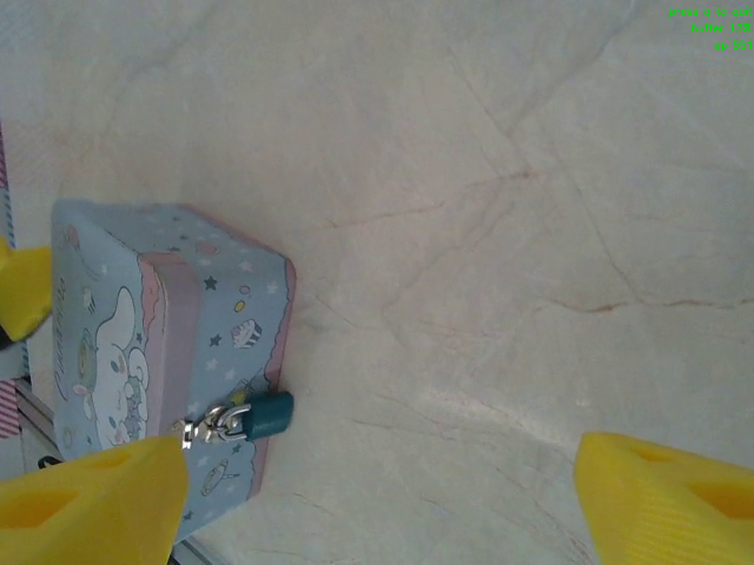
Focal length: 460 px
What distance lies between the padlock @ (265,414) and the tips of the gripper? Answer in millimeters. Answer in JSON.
{"answer_mm": 171}
